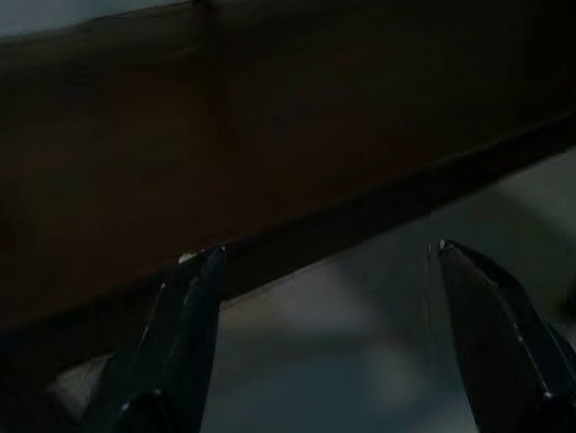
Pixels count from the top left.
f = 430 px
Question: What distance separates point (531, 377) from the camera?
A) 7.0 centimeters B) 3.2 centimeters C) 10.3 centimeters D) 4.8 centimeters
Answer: A

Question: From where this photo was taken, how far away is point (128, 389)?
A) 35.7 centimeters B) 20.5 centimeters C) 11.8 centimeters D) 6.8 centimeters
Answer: D

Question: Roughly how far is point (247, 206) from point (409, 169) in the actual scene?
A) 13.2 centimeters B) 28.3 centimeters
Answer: A

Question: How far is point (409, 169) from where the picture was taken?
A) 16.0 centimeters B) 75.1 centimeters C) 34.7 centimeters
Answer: C

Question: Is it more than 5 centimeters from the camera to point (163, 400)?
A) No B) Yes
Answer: B

